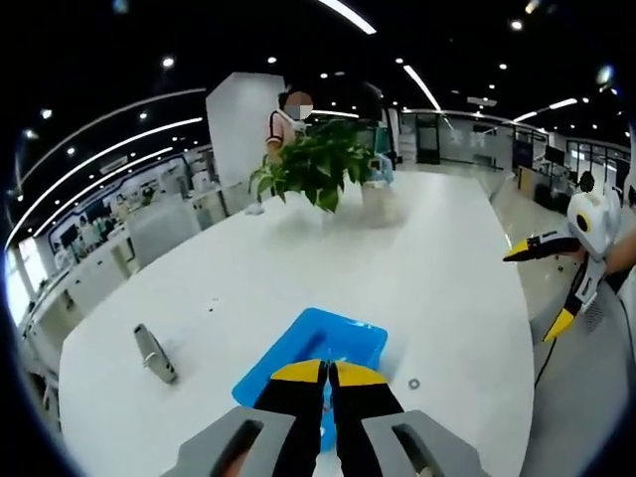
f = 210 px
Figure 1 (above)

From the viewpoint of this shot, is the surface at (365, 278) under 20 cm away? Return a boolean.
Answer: False
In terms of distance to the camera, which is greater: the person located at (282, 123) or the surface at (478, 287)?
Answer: The person located at (282, 123).
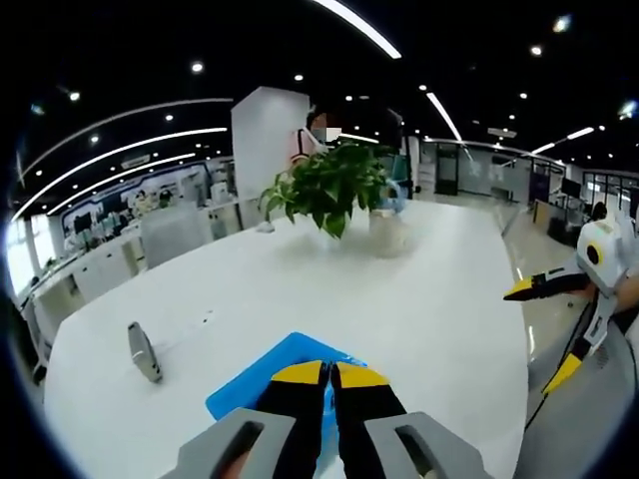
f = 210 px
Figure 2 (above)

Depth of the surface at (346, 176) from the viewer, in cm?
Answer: About 54.7 cm.
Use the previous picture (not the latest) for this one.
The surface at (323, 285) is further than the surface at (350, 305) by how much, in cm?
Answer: About 5.8 cm.
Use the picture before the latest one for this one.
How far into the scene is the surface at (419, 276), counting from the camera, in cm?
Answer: About 40.2 cm.
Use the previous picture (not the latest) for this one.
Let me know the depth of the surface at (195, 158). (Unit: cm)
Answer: About 377.0 cm.
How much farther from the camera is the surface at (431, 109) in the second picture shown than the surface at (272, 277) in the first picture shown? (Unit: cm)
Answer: 293.4 cm.
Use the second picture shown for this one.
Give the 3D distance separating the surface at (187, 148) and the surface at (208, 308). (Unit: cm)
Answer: About 523.0 cm.
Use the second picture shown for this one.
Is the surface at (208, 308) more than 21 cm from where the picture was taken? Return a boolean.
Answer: True
